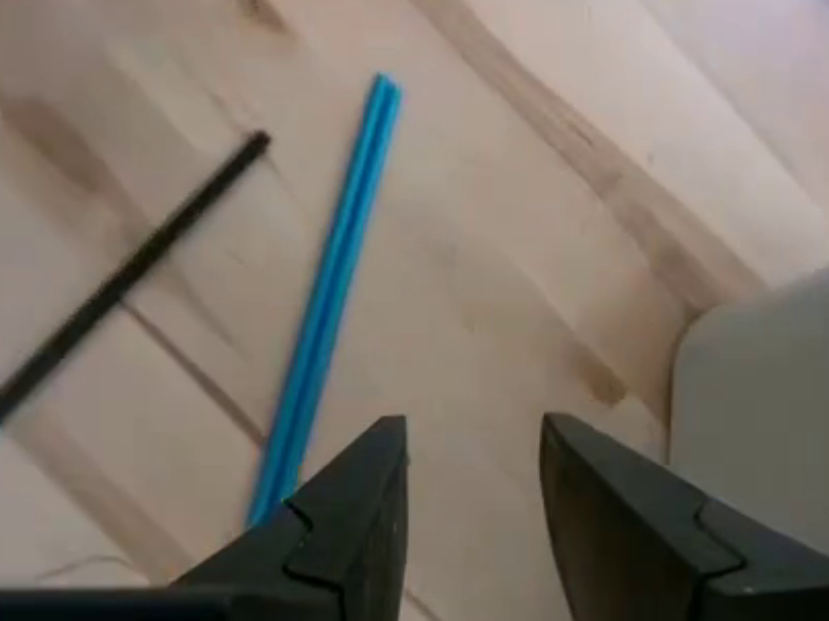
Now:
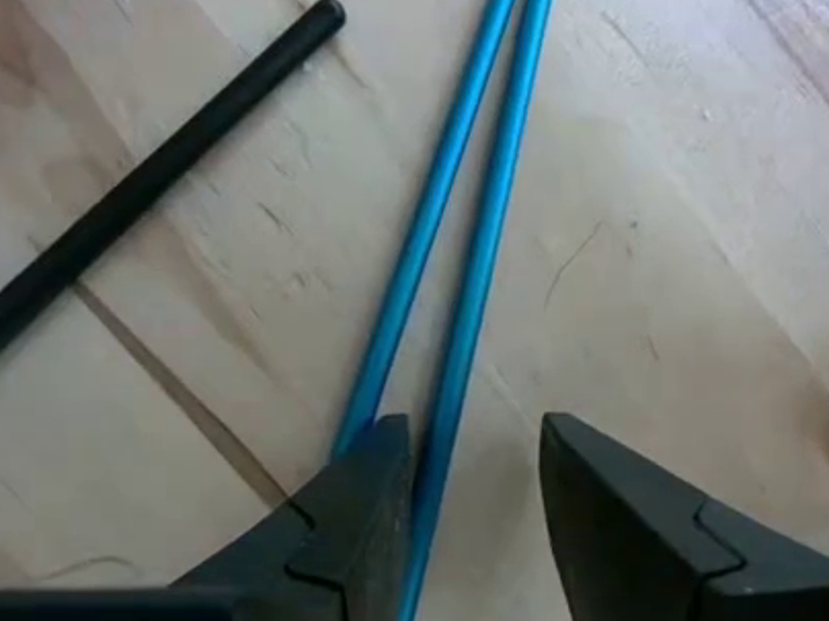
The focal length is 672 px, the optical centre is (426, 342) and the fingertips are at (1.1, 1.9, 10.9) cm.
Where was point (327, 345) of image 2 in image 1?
[274, 335]
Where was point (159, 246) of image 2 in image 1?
[168, 278]
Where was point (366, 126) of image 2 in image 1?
[287, 202]
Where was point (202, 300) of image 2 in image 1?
[197, 310]
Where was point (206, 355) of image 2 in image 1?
[200, 342]
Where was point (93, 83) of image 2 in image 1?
[126, 184]
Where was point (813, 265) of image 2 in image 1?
[571, 269]
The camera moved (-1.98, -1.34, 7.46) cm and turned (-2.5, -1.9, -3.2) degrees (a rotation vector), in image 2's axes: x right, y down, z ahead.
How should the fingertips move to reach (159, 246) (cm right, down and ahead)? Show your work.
In image 1: (168, 278)
Lens distortion: small
With the camera's turn undone = (168, 278) rotated by (2.5, 1.9, 3.2) degrees = (197, 236)
Disparity in x = 197 - 159 = 38 px
Pixels from centre = 197 - 426 = -229 px
Depth = (focal length × move right - pixels from centre × move ahead) / disparity = (672 × (-1.98) - (-229) × 7.46) / 38 = (-1330.56 - (-1708.34)) / 38 = 377.78 / 38 = 9.9 cm
Right of the camera = (x - centre x) × depth / focal length = (159 - 426) × 9.9 / 672 = -3.9 cm
Down from the camera = (y - centre y) × depth / focal length = (246 - 342) × 9.9 / 672 = -1.4 cm
Offset = (right, down, depth) - fingertips = (-3.9, -1.4, 9.9) - (1.1, 1.9, 10.9) = (-5.0, -3.3, -1.0) cm
Between the fingers? no
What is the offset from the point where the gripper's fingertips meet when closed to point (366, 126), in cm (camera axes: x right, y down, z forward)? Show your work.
In image 1: (287, 202)
Lens distortion: small
With the camera's turn undone = (287, 202) rotated by (2.5, 1.9, 3.2) degrees = (318, 165)
Disparity in x = 318 - 366 = -48 px
Pixels from centre = 318 - 426 = -108 px
Depth = (focal length × move right - pixels from centre × move ahead) / disparity = (672 × (-1.98) - (-108) × 7.46) / (-48) = (-1330.56 - (-805.68)) / (-48) = -524.88 / (-48) = 10.9 cm
Right of the camera = (x - centre x) × depth / focal length = (366 - 426) × 10.9 / 672 = -1.0 cm
Down from the camera = (y - centre y) × depth / focal length = (126 - 342) × 10.9 / 672 = -3.5 cm
Offset = (right, down, depth) - fingertips = (-1.0, -3.5, 10.9) - (1.1, 1.9, 10.9) = (-2.1, -5.4, 0.0) cm
Between the fingers? no
